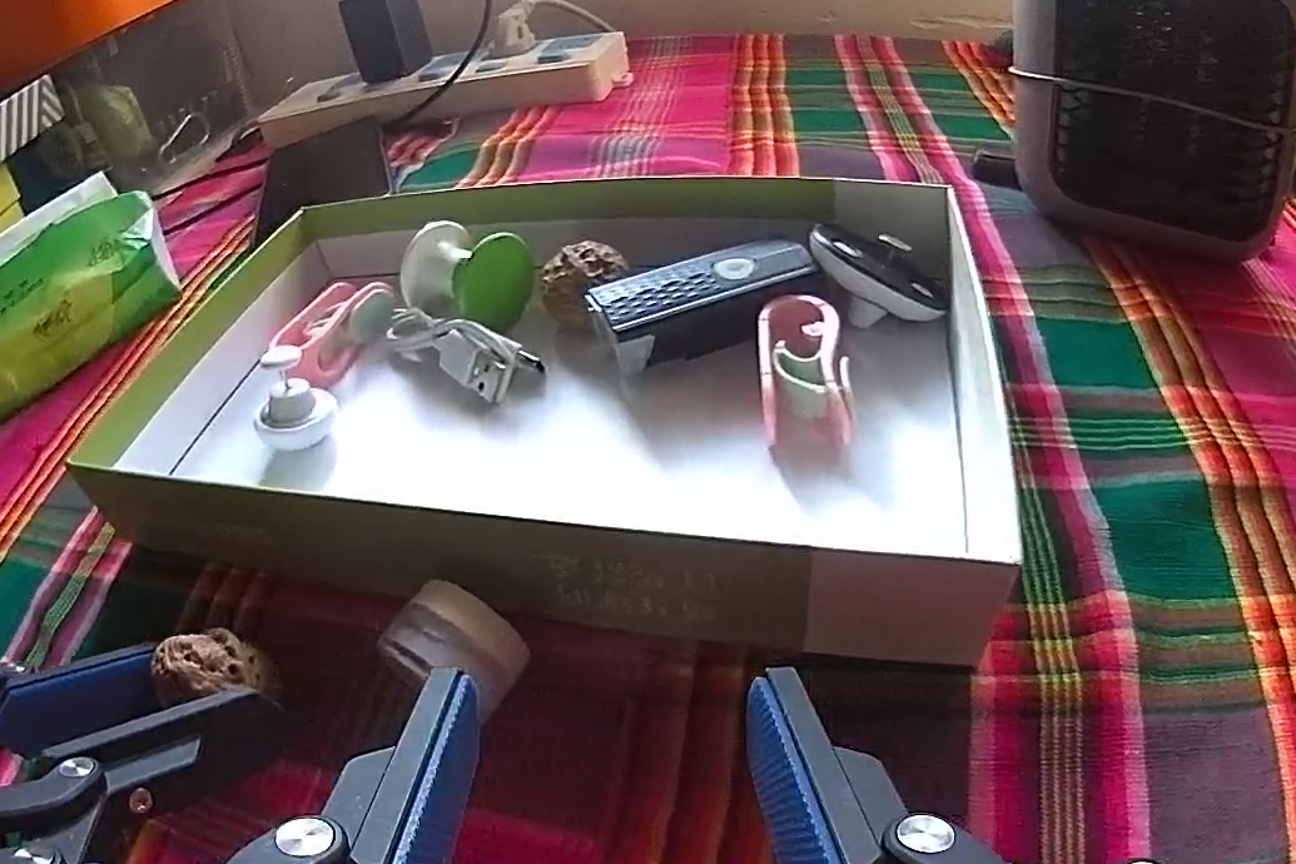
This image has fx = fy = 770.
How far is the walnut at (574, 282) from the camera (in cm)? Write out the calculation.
True span ~ 2.7 cm
Edge pixels: (549, 315), (604, 244)
Span in the image = sqrt((604 - 549)**2 + (315 - 244)**2) = 90 px
Distance from the camera = focal length * true span / span in the image = 770 * 2.7 / 90 = 23.1 cm
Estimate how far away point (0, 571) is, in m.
0.218
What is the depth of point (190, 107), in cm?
52.0
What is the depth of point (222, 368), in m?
0.246
